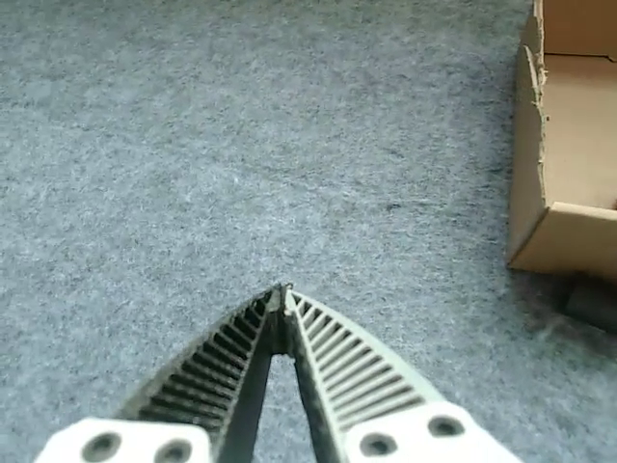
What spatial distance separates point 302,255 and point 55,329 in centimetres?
12.6

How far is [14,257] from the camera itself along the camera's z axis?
241 mm

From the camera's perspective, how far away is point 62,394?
19.7 cm

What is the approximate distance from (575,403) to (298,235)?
0.450 ft

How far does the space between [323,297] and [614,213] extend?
11.8cm

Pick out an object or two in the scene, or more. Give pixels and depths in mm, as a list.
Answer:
- box [565,237]: 166 mm

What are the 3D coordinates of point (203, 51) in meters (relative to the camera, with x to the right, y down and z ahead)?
(-0.074, -0.128, 0.311)

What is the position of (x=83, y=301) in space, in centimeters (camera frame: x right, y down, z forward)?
(-11.3, 3.5, 22.0)

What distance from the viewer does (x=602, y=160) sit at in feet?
0.721

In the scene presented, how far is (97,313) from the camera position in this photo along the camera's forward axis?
216mm

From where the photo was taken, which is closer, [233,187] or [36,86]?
[233,187]

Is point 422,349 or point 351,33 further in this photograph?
point 351,33

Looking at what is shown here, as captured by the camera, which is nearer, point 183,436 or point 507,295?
point 183,436

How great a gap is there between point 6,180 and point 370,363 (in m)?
0.274

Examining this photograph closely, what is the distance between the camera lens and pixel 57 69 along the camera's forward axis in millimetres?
324

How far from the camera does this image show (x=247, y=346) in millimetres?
107

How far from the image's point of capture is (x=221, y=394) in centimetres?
8.9

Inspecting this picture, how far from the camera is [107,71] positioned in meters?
0.315
